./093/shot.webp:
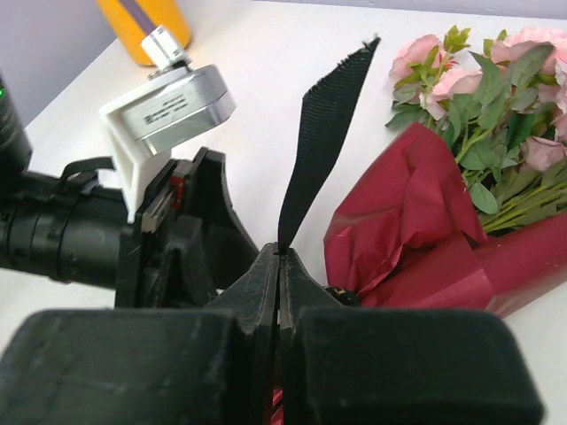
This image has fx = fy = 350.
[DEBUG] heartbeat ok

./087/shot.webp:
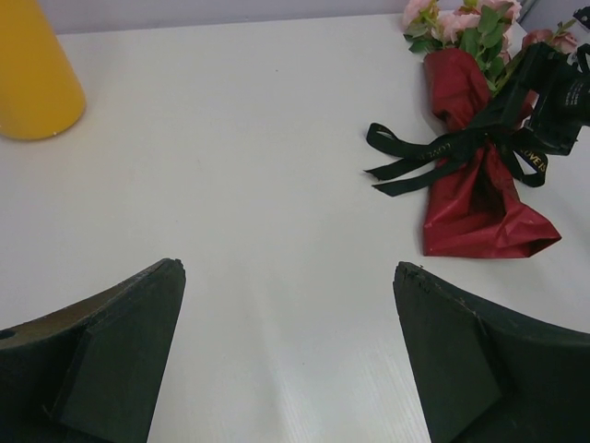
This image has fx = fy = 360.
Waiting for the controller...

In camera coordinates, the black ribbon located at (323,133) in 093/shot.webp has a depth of 4.3in.
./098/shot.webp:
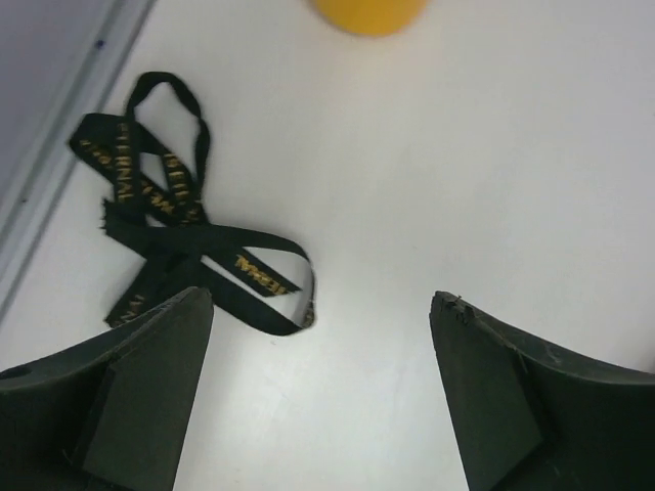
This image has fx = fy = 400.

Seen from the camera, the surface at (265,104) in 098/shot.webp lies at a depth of 14.2in.
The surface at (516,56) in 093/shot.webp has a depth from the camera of 12.9in.
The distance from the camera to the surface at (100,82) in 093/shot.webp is 25.3in.
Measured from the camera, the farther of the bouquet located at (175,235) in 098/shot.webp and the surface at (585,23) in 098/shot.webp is the surface at (585,23) in 098/shot.webp.
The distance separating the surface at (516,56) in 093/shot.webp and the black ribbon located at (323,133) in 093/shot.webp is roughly 12.9in.
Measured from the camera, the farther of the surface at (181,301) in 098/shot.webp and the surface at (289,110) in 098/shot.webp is the surface at (289,110) in 098/shot.webp.
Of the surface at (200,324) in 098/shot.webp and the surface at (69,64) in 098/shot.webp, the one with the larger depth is the surface at (69,64) in 098/shot.webp.
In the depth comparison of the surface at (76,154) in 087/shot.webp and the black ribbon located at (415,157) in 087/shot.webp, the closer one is the surface at (76,154) in 087/shot.webp.
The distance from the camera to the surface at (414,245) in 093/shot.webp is 9.8in.
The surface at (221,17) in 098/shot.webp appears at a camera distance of 13.9in.
